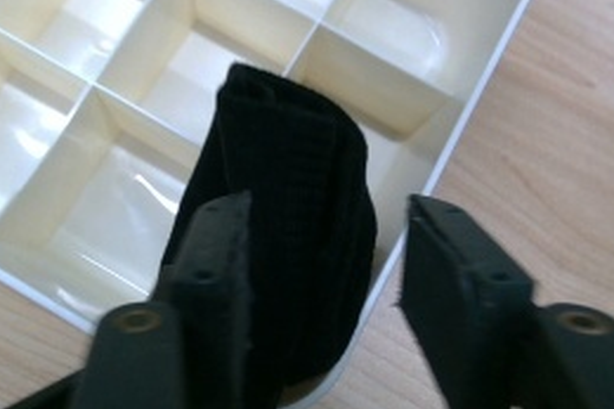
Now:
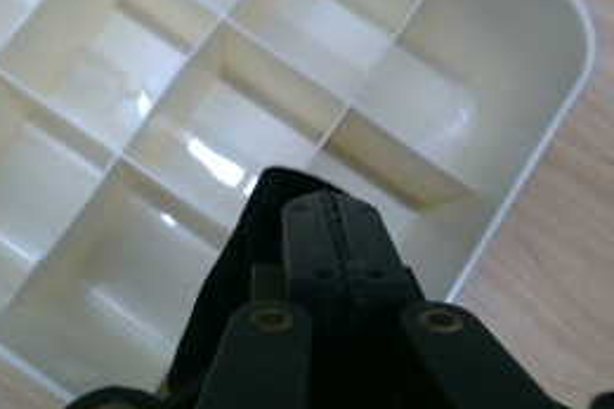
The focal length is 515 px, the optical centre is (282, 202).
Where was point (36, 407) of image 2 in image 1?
[26, 366]
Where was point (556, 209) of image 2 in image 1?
[539, 132]
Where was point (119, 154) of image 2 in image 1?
[92, 84]
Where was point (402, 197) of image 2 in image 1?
[383, 128]
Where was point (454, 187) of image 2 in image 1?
[431, 99]
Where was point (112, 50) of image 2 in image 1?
[85, 10]
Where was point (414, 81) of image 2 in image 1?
[385, 19]
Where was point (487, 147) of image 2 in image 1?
[462, 66]
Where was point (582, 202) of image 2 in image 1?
[564, 124]
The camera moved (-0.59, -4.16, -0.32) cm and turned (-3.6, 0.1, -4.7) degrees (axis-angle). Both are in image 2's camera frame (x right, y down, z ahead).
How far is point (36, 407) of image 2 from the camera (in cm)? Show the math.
Same point in image 1: (26, 366)
Lens distortion: small
Without the rotation = (26, 366) rotated by (3.6, -0.1, 4.7) degrees = (18, 310)
Disparity in y = 310 - 407 = -97 px
Pixels from centre = 310 - 202 = 108 px
Depth = (focal length * move down - pixels from centre * move ahead) / disparity = (515 * (-4.16) - 108 * (-0.32)) / (-97) = (-2142.4 - (-34.56)) / (-97) = -2107.84 / (-97) = 21.7 cm
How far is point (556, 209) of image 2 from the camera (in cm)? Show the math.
Same point in image 1: (539, 132)
Lens distortion: small
Without the rotation = (539, 132) rotated by (3.6, -0.1, 4.7) degrees = (547, 120)
Disparity in y = 120 - 209 = -89 px
Pixels from centre = 120 - 202 = -82 px
Depth = (focal length * move down - pixels from centre * move ahead) / disparity = (515 * (-4.16) - (-82) * (-0.32)) / (-89) = (-2142.4 - 26.24) / (-89) = -2168.64 / (-89) = 24.4 cm
